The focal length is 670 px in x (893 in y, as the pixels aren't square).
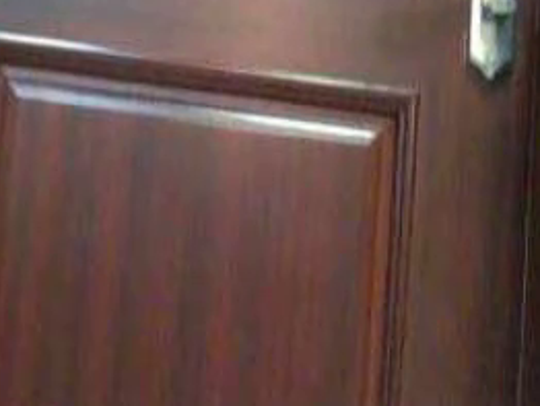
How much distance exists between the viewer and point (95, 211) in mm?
639

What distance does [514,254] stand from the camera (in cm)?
68.7

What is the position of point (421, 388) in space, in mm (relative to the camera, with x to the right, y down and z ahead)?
(146, 136, 669)

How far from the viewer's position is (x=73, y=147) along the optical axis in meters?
0.641

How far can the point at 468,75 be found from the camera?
70.0 centimetres

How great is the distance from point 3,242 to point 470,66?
0.483 metres

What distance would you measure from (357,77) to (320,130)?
5.5cm

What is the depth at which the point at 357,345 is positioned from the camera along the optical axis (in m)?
0.665

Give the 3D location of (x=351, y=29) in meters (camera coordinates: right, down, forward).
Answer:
(0.081, -0.131, 0.688)

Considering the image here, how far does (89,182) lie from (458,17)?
0.391 metres

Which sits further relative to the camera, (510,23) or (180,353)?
(510,23)

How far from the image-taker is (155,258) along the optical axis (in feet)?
2.113

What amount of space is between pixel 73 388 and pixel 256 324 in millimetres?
184

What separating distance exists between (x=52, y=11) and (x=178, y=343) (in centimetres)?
27.8

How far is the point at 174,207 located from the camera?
650 mm

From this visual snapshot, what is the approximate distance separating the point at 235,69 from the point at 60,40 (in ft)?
0.579

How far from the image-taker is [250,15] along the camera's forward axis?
675mm

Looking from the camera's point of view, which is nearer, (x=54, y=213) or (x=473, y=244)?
(x=54, y=213)

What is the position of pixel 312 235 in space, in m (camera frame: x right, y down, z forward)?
(0.041, 0.025, 0.667)

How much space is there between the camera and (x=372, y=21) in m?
0.692
